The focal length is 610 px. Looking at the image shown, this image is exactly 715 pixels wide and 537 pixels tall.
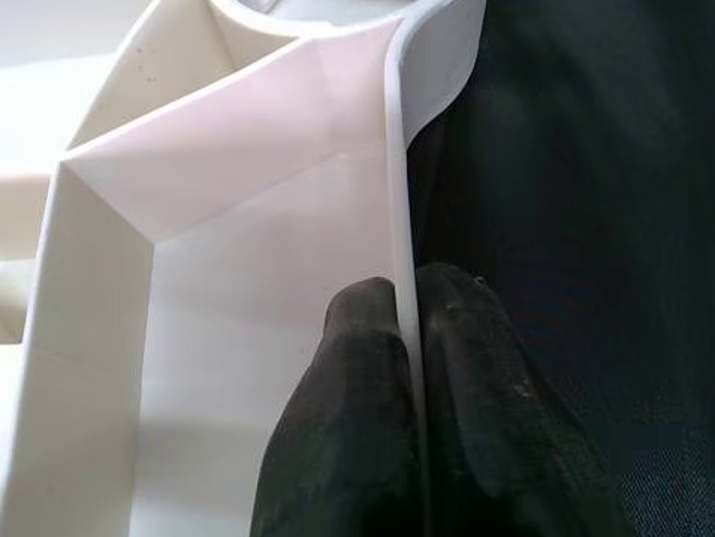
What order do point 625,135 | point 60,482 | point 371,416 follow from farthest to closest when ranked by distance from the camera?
point 625,135 → point 60,482 → point 371,416

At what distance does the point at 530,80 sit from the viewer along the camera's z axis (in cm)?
13.6

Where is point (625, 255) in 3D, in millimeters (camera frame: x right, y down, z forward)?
(53, -3, 122)

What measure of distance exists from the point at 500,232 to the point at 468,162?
0.054ft

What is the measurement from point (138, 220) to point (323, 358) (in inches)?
3.03

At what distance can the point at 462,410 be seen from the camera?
0.062 metres

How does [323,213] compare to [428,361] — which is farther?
[323,213]

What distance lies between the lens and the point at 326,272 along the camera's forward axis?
127 mm

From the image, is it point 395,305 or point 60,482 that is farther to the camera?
point 60,482

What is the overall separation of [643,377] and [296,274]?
70mm

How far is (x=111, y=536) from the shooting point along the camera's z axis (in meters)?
0.113

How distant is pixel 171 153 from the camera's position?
0.120 m

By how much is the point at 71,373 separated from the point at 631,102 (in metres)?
0.126

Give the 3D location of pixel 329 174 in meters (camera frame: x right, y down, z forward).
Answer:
(-0.006, -0.020, 0.132)

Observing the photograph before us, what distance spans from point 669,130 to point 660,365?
5.0 centimetres

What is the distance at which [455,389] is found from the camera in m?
0.064

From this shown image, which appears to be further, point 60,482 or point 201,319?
point 201,319

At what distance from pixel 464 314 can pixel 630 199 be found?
0.225 feet

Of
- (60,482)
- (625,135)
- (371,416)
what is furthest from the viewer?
(625,135)

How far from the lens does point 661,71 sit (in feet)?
0.439

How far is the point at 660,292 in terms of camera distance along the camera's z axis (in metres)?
0.118

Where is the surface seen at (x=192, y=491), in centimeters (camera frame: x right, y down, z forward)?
(-3.2, 4.3, 11.9)

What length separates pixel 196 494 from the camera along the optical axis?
118 millimetres
